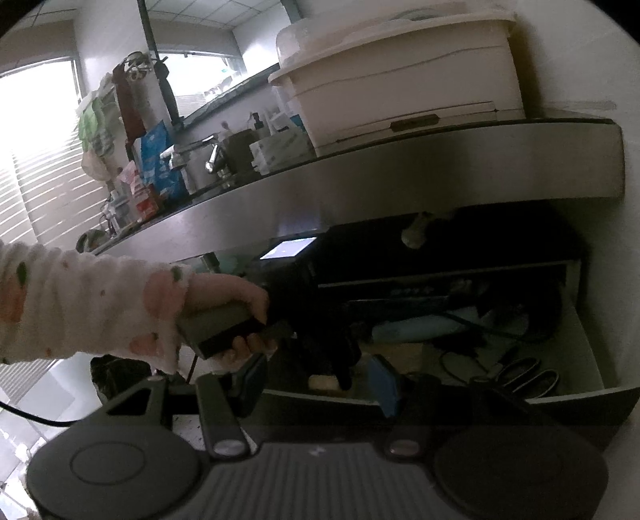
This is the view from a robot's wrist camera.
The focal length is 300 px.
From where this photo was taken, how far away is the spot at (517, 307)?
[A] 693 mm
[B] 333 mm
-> B
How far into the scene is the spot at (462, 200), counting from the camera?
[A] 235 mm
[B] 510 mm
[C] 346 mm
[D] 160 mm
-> A
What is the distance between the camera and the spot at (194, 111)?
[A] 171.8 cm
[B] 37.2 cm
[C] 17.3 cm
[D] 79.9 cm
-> D
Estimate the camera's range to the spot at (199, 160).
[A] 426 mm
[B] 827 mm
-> B
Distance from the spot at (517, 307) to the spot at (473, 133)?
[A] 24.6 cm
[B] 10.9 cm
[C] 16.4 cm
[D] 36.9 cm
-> A
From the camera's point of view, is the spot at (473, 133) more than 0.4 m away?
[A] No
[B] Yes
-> A
